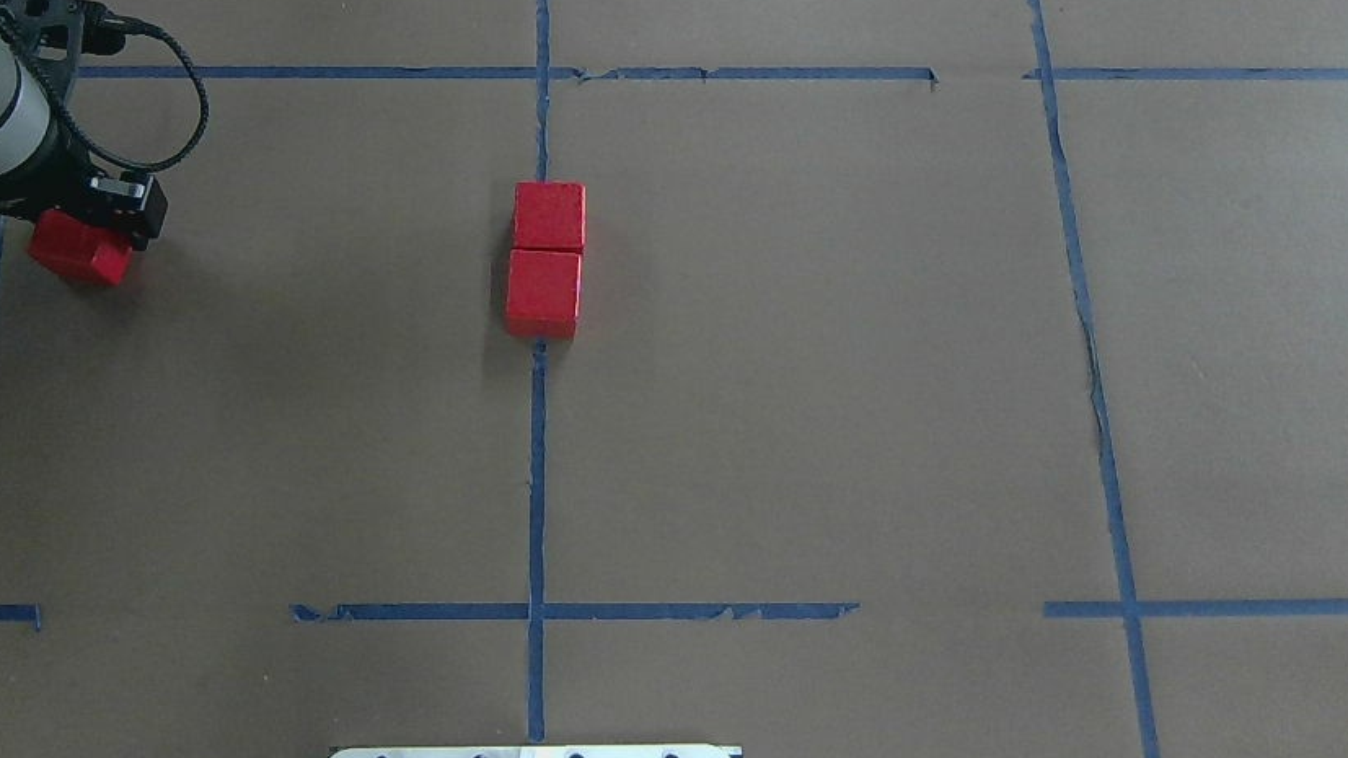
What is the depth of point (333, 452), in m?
0.79
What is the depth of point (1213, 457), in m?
0.80
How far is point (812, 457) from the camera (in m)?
0.79
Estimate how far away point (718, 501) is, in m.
0.79
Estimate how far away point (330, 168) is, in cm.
86.7
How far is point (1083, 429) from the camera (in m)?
0.80
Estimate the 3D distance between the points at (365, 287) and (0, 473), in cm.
27.9
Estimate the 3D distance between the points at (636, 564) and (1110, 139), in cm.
49.0
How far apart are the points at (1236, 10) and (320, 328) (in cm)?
77.1
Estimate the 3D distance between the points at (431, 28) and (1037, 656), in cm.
62.7
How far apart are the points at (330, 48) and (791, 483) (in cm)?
48.0
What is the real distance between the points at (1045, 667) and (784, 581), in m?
0.17
